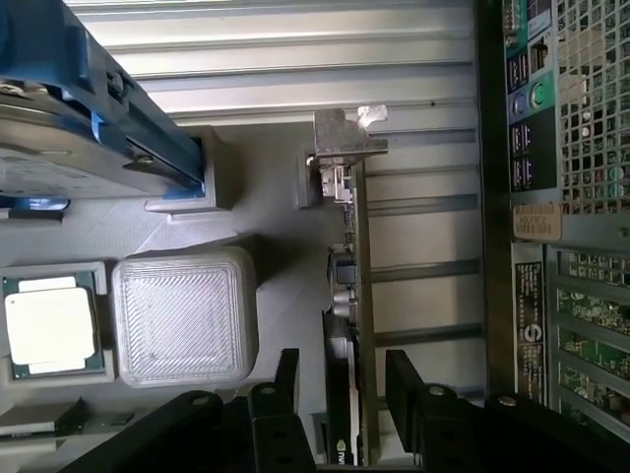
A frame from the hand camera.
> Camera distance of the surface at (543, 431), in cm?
8.3cm
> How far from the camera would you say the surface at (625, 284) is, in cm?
16.9cm
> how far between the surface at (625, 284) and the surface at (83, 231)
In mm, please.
271mm
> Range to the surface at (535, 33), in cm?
18.5cm
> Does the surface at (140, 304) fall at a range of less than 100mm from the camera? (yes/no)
Yes
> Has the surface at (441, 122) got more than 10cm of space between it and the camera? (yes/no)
Yes
